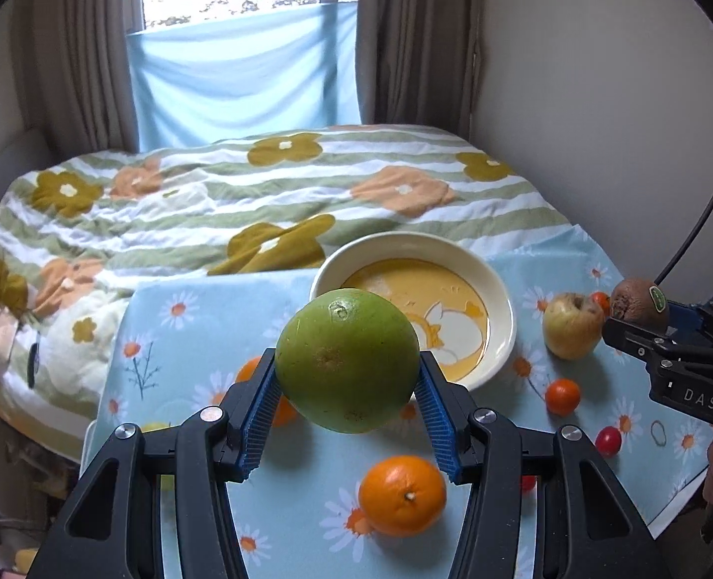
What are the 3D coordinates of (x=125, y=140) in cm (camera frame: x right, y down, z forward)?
(-111.5, -70.6, 103.0)

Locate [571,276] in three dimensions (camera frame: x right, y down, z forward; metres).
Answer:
(0.303, -0.016, 0.355)

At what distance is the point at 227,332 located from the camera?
0.289 metres

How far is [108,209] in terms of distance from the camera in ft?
2.444

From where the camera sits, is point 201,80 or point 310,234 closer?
point 310,234

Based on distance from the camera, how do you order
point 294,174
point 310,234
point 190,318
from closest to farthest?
1. point 190,318
2. point 310,234
3. point 294,174

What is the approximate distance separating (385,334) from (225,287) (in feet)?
0.919

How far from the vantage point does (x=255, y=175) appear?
2.798 ft

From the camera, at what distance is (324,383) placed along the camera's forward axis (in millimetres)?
94

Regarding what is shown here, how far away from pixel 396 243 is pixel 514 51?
3.832 feet

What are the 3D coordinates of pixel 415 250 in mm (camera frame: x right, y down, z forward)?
(68, -45, 348)

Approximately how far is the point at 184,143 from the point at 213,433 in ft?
5.224

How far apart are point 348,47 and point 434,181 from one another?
0.895 meters

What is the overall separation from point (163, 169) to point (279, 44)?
2.556 feet

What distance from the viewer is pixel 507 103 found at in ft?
3.248

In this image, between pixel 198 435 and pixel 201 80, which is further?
pixel 201 80

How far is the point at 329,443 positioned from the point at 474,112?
1514 mm

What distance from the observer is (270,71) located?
43.67 inches

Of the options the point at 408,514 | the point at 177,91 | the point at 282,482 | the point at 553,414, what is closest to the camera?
the point at 408,514

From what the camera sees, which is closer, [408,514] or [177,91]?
[408,514]

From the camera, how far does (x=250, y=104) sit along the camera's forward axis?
46.87 inches

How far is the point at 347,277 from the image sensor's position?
1.076 ft

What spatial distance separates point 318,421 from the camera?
100 mm
